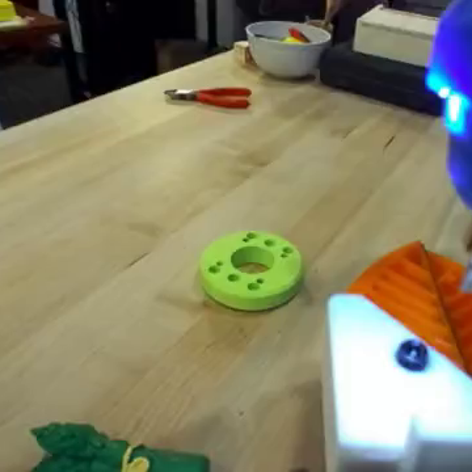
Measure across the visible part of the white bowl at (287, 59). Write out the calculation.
Actual span ~ 12.6 cm
Edge pixels: (251, 49), (323, 49)
Span in the image = 323 - 251 = 72 px
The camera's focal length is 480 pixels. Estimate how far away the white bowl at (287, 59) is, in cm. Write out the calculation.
Distance from the camera = focal length * actual span / span in the image = 480 * 12.6 / 72 = 84.0 cm
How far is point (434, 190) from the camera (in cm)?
58.4
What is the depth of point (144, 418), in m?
0.307
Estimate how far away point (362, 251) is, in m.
0.472
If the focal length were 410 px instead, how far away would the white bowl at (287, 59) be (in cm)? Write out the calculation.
Distance from the camera = focal length * actual span / span in the image = 410 * 12.6 / 72 = 71.8 cm
